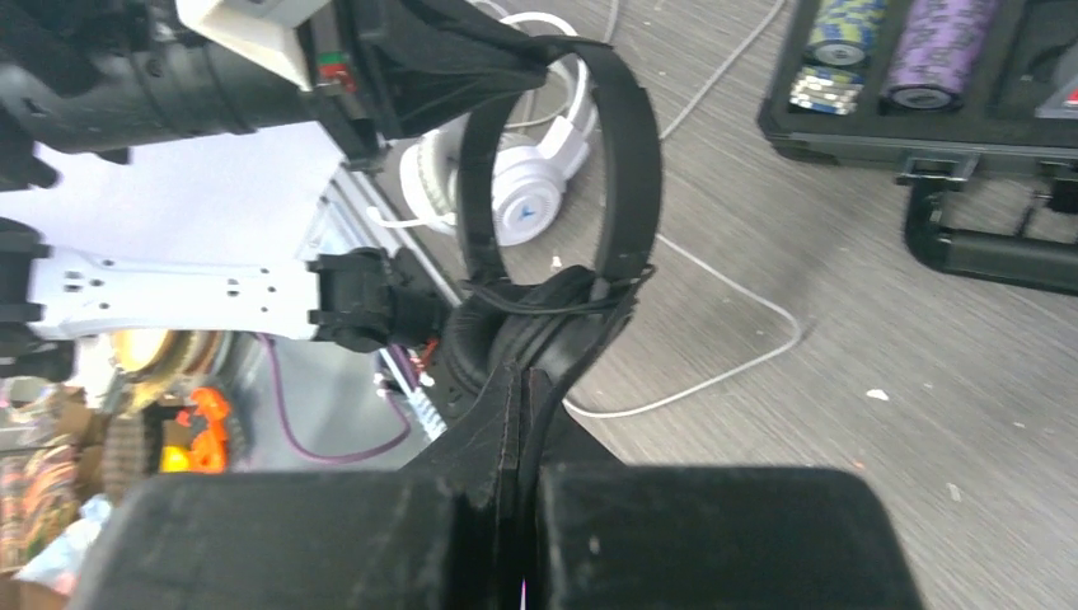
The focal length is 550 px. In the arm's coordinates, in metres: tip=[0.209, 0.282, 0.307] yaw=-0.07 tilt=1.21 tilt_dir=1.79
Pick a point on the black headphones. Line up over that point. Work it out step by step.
Black headphones: at (548, 324)
Spot straight below the gripper: (788, 417)
Gap right in the image ≈ -0.038 m
Gap up in the image ≈ 0.032 m
Image right, in the arm's axes = (cos(yaw), sin(yaw)) = (cos(-0.07), sin(-0.07)) = (0.998, -0.070)
Image up, in the arm's axes = (-sin(yaw), cos(yaw)) = (0.070, 0.998)
Move = gap right × image right + gap up × image up = -0.038 × (0.998, -0.070) + 0.032 × (0.070, 0.998) = (-0.036, 0.035) m
Goal = tip + move = (0.209, 0.282) + (-0.036, 0.035) = (0.173, 0.317) m
Length of the move = √((-0.036)² + 0.035²) = 0.050 m
Lined up already (within 0.02 m)? 0.050 ≥ 0.02, so no
